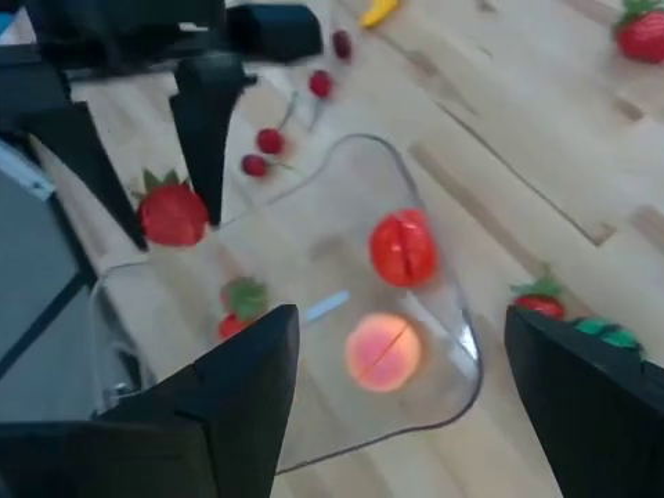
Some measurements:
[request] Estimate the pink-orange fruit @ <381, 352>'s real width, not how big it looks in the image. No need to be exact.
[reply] 5 centimeters
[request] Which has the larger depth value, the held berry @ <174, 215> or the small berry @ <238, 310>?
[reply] the small berry
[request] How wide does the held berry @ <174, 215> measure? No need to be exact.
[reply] 3 centimeters
